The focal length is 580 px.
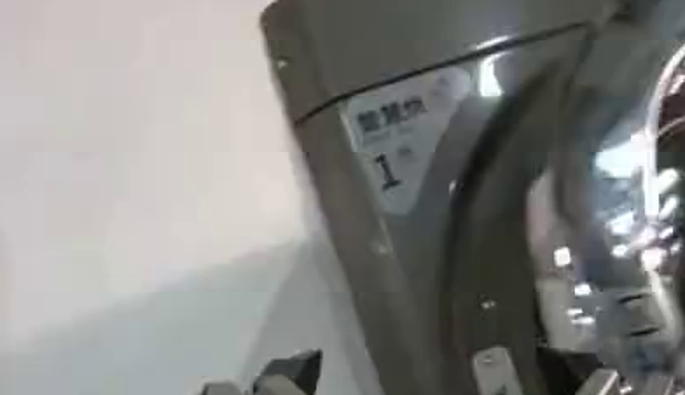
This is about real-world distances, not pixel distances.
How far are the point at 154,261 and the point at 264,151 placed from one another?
338mm

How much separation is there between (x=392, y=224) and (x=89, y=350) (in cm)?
94.0

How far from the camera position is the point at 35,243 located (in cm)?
127.3

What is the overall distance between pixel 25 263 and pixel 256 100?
0.596 metres

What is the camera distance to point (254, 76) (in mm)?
1412

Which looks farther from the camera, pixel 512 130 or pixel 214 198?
pixel 214 198

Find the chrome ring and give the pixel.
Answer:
(670, 198)

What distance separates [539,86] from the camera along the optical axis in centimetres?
52.7

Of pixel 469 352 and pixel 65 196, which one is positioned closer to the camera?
pixel 469 352

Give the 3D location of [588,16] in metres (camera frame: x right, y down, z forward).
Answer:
(0.253, -0.186, 0.577)

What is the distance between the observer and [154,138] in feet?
4.448

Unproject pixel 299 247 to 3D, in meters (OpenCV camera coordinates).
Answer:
(-0.090, 0.110, 1.277)

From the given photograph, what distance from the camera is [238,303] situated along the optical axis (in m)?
1.238

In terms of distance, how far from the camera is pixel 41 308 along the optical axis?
122.9cm

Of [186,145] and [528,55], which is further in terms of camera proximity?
[186,145]

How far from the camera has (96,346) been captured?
1.204 metres

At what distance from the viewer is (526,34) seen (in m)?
0.561

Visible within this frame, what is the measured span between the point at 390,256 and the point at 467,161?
110 mm
